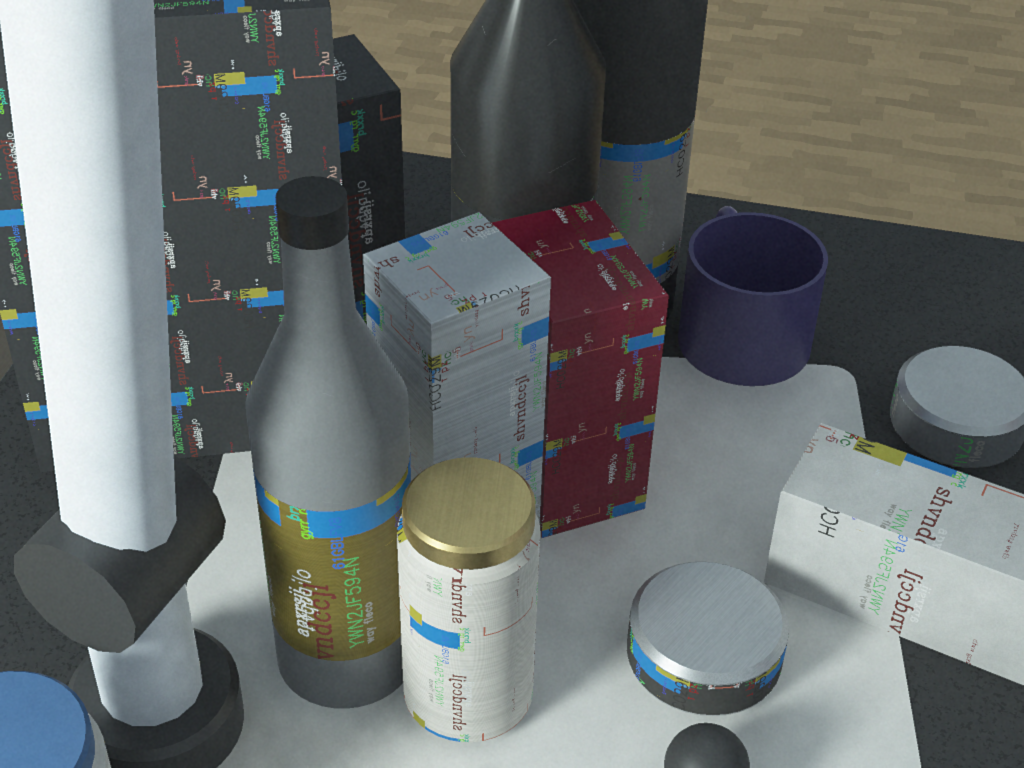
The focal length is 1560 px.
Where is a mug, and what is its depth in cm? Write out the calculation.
Position in the image: (746, 320)
Endpoints: (733, 383), (766, 214)
Apparent size = sqrt((766 - 733)^2 + (383 - 214)^2) = 172 px
Actual size ≈ 11.7 cm
Depth = focal length * actual size / apparent size = 1560 * 11.7 / 172 = 106.1 cm
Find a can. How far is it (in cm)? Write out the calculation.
Position in the image: (707, 638)
Endpoints: (629, 622), (784, 655)
Apparent size = sqrt((784 - 629)^2 + (655 - 622)^2) = 158 px
Actual size ≈ 8.3 cm
Depth = focal length * actual size / apparent size = 1560 * 8.3 / 158 = 81.9 cm
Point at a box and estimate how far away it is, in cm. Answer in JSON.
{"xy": [594, 364], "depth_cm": 84.2}
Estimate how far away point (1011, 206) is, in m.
2.791
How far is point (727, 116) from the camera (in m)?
3.000
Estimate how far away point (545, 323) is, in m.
0.783
